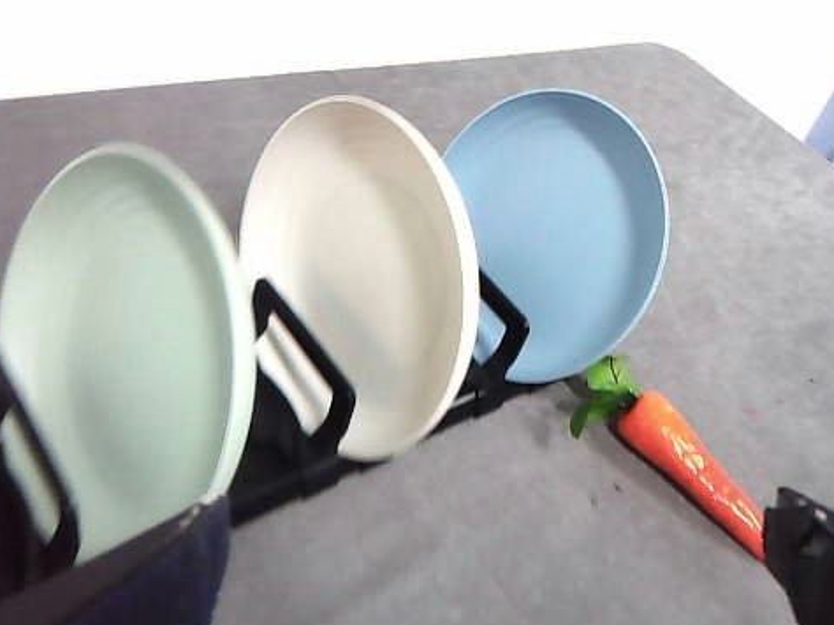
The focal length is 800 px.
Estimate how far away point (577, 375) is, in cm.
58.8
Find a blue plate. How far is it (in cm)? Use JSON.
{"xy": [562, 183], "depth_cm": 54.8}
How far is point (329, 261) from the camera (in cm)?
48.3
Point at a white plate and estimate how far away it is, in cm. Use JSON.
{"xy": [358, 231], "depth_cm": 46.4}
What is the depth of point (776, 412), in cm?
64.3
